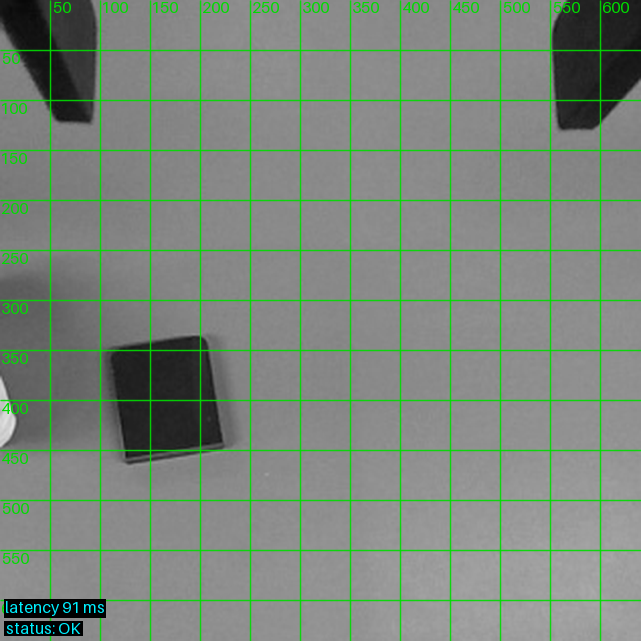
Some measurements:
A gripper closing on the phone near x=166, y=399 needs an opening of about 0.07m.
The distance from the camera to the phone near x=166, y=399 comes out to 0.57m.
